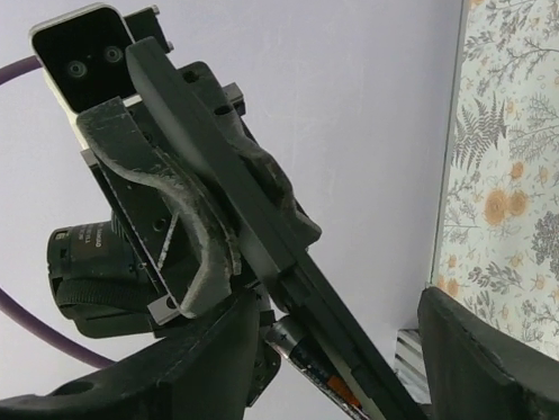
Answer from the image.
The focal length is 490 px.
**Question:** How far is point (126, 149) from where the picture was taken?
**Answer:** 20.0 cm

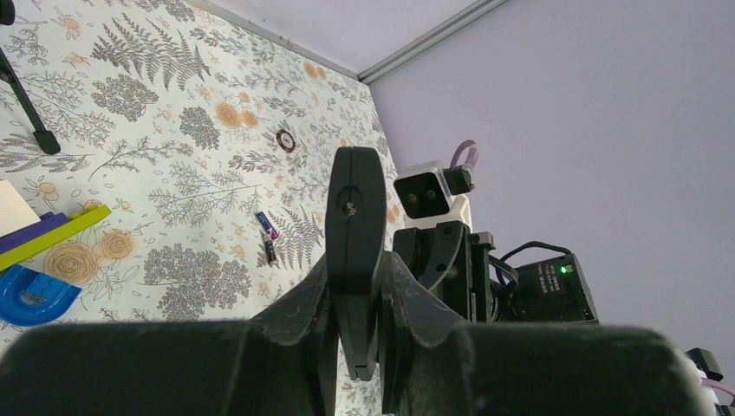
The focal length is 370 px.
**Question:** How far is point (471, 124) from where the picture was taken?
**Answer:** 88.5 cm

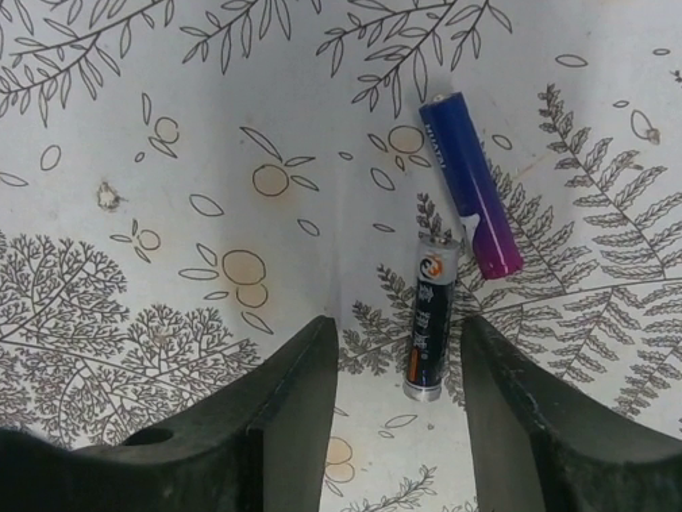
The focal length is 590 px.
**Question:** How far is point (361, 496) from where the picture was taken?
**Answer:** 17.3 cm

